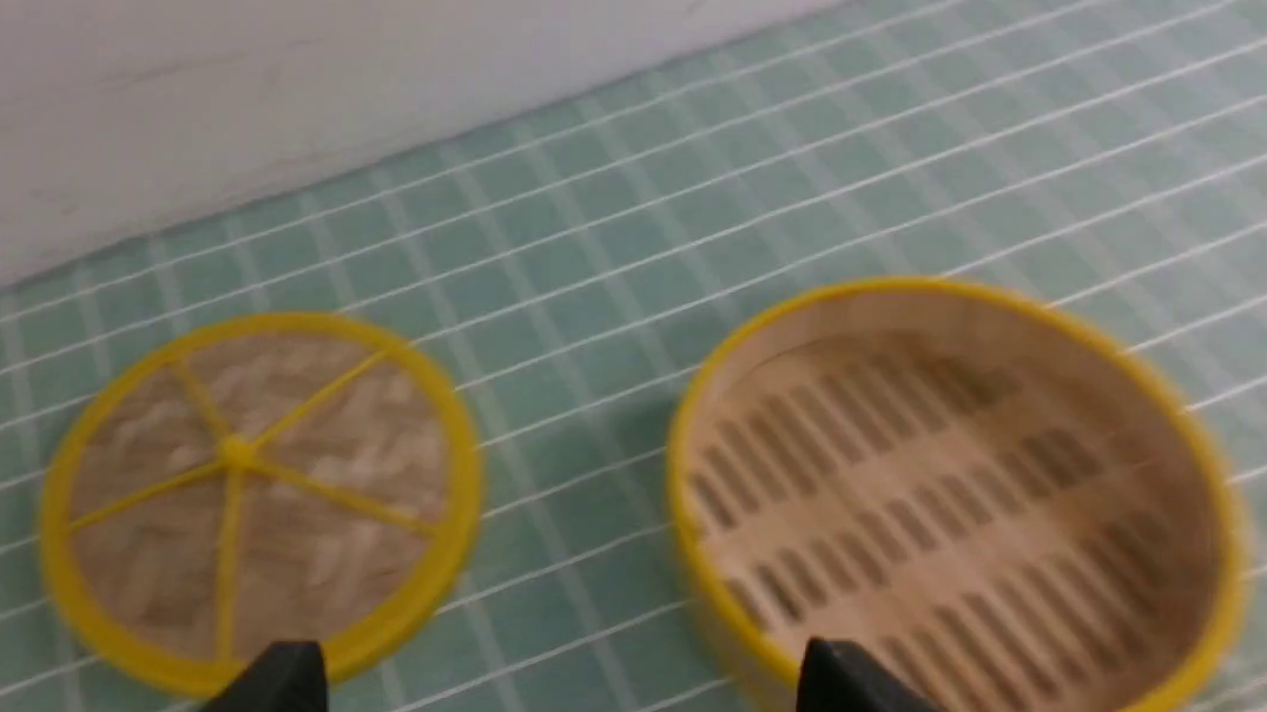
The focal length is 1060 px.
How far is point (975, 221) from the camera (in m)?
0.60
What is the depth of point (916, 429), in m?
0.50
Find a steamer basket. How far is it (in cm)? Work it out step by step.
Position in the image: (263, 493)
Edge pixels: (40, 530), (479, 475)
Size in pixels = √((479 - 40)² + (530 - 475)²) = 442 px
Physical size ≈ 21.0 cm
Depth = focal length · physical size / size in pixels = 1060 · 21.0 / 442 = 50.4 cm
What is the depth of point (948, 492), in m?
0.48
